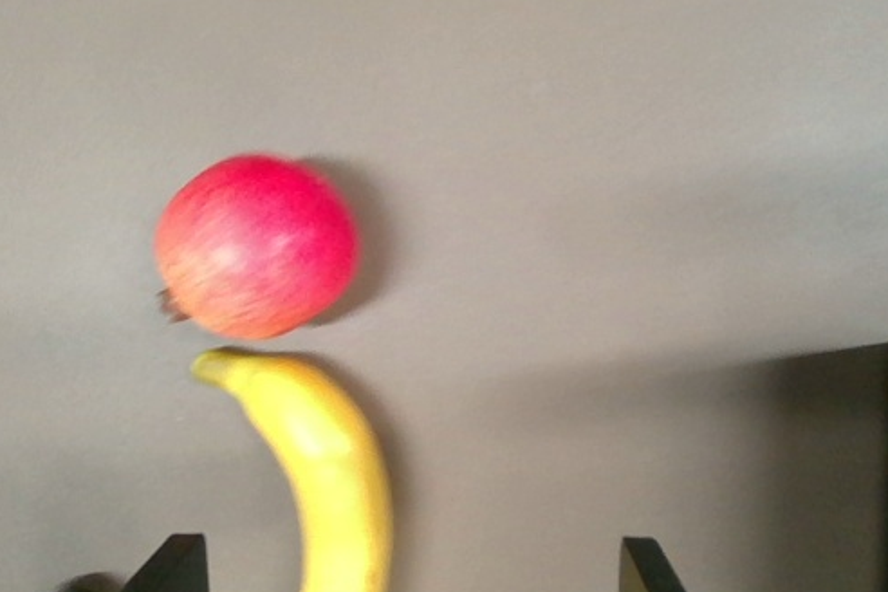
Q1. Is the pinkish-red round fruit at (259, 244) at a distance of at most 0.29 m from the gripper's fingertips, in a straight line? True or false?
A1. True.

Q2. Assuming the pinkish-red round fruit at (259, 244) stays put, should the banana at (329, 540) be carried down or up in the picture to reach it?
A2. Up.

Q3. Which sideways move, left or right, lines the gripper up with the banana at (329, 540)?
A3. Left.

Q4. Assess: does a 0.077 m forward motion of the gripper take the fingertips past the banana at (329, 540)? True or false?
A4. False.

